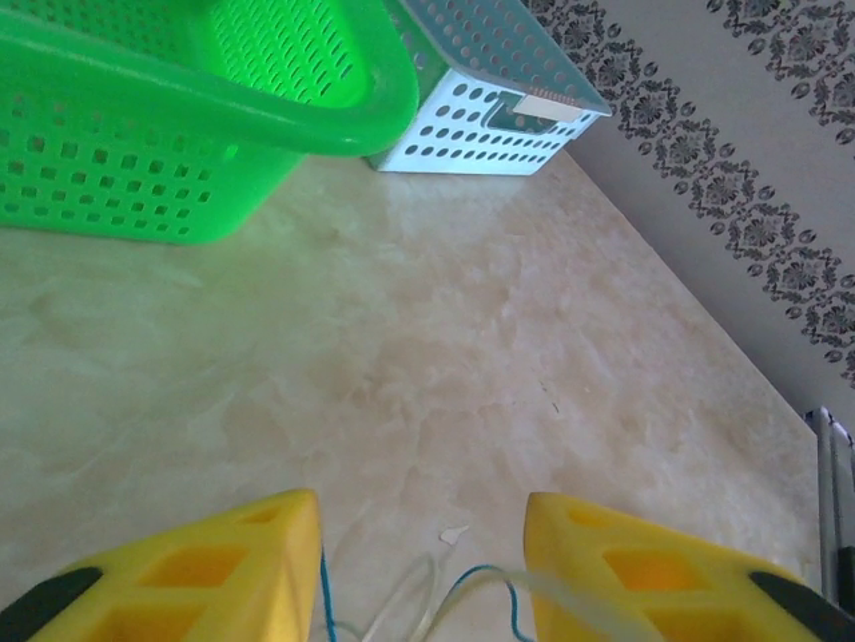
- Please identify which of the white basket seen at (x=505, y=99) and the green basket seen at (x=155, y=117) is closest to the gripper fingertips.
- I'd say the green basket.
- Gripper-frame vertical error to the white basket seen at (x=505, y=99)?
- Go 0.056 m up.
